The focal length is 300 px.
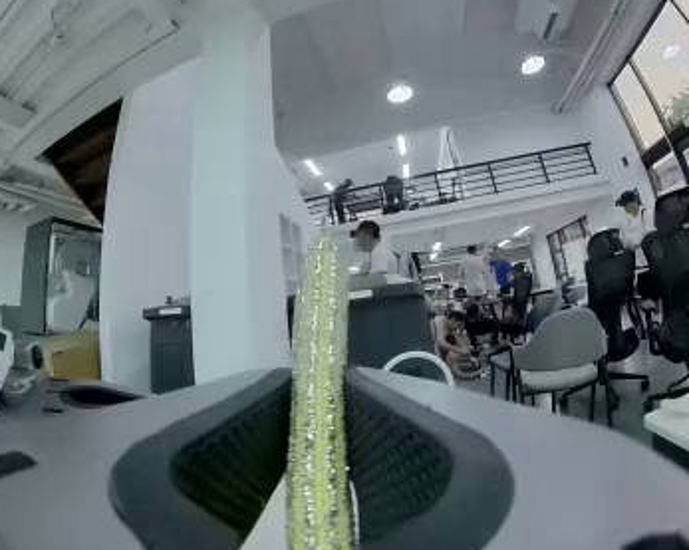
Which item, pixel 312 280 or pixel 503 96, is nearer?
pixel 312 280

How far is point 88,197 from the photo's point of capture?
218.7cm

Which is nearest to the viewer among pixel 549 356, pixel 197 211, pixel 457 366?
pixel 197 211

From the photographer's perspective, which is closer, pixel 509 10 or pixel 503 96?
pixel 509 10

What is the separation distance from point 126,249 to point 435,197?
610.6cm

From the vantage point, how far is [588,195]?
16.836 feet

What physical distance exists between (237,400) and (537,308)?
2470 mm

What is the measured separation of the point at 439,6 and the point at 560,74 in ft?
10.966

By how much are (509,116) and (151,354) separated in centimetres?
733.0

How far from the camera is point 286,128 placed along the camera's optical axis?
6.002m

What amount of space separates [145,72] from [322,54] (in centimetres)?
405.8

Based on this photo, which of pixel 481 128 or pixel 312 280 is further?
pixel 481 128

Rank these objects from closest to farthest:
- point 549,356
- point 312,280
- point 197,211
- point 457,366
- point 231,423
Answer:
point 231,423
point 312,280
point 197,211
point 549,356
point 457,366

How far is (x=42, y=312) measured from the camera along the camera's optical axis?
1486 millimetres

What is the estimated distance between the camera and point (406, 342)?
3.471 feet

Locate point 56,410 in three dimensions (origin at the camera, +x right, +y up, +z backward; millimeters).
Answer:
(-177, -95, -139)

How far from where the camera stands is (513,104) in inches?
211.72

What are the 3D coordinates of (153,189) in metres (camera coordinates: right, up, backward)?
(-1.077, 0.456, -1.455)

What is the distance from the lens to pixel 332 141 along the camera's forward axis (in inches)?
251.25

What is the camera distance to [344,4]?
3361 mm

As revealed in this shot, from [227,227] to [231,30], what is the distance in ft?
2.752

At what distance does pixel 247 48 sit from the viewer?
897mm

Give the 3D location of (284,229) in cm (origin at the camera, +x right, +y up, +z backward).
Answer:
(-57.5, 43.6, -284.9)
